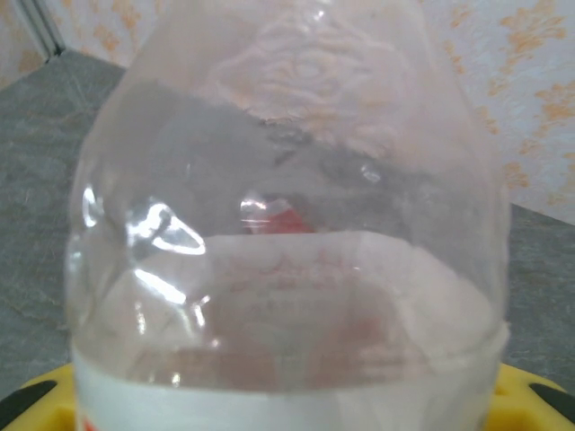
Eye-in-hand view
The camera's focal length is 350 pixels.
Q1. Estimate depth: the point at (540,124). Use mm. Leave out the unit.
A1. 417

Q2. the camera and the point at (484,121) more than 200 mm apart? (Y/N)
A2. Y

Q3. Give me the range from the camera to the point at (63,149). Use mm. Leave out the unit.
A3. 520

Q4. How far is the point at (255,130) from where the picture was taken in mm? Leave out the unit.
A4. 267

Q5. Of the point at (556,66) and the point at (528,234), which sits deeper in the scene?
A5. point at (528,234)

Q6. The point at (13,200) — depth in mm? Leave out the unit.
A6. 460

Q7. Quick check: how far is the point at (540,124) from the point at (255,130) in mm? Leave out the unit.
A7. 361

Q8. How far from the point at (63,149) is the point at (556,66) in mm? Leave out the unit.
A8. 643

